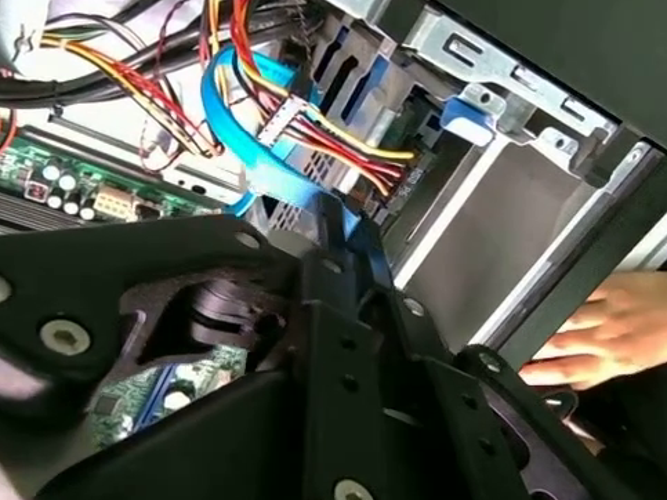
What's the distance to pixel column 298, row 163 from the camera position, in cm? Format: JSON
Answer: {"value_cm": 24.8}
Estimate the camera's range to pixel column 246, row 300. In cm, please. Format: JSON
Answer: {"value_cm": 10.9}
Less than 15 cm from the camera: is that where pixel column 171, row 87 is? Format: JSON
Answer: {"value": false}
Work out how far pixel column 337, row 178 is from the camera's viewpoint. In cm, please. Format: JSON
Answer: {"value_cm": 20.4}
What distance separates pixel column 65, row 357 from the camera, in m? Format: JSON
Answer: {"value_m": 0.065}
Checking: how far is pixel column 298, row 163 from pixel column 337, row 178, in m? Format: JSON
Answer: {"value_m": 0.048}
